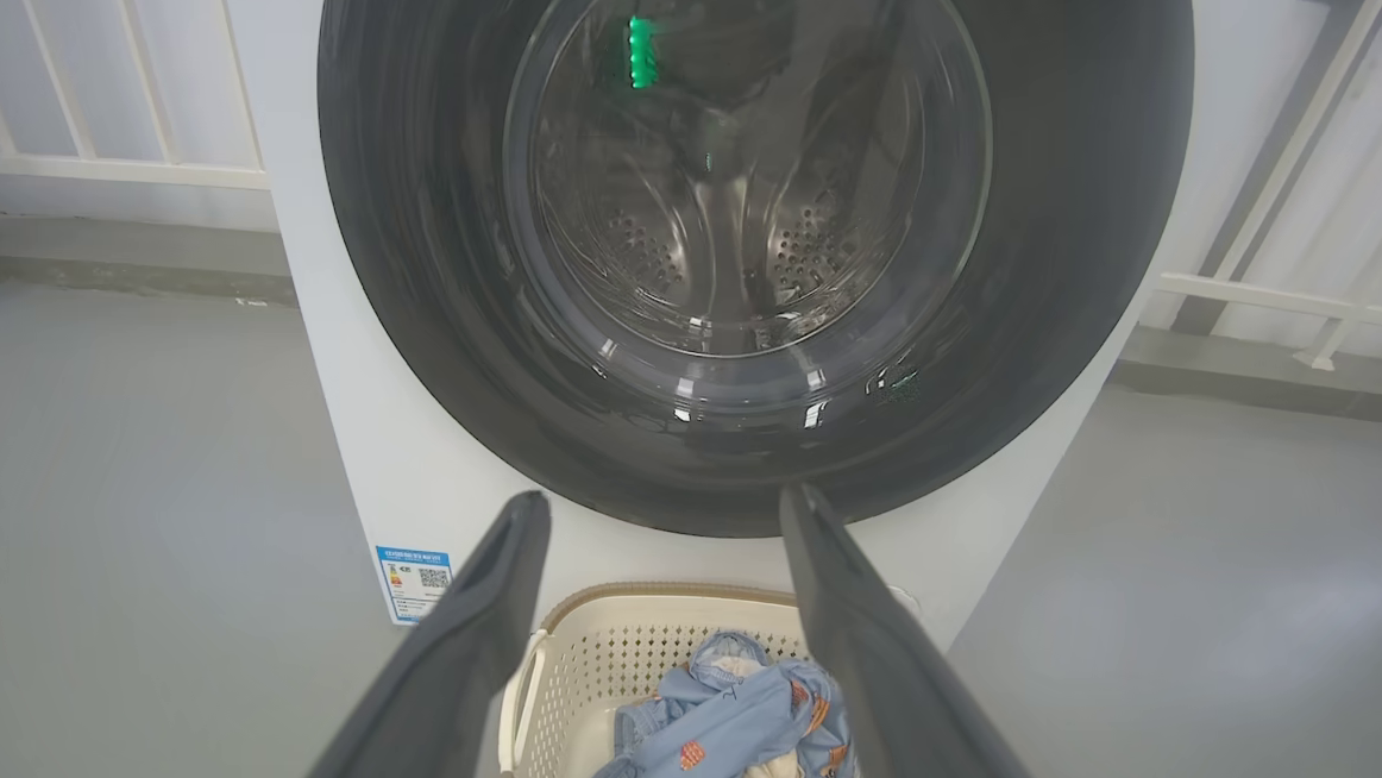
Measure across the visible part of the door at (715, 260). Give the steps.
Actual span ~ 45.7 cm
Edges: (352, 260), (1149, 260)
Apparent span = 1149 - 352 = 797 px
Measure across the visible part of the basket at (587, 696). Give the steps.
Actual span ~ 23.3 cm
Edges: (498, 759), (742, 589)
Apparent span = sqrt((742 - 498)**2 + (759 - 589)**2) = 297 px
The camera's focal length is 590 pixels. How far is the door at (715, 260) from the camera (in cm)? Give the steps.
Depth = focal length * actual span / apparent span = 590 * 45.7 / 797 = 33.8 cm
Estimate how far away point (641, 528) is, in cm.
50.1
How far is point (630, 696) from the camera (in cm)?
54.7
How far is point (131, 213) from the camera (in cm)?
115.9
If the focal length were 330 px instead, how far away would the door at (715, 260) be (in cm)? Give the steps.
Depth = focal length * actual span / apparent span = 330 * 45.7 / 797 = 18.9 cm
